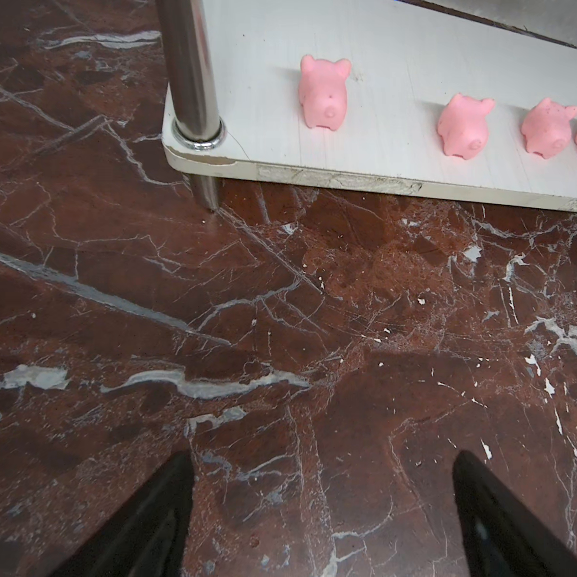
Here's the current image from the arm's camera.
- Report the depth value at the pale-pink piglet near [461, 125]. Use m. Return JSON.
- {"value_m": 0.229}
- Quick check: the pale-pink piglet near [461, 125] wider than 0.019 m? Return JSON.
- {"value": true}
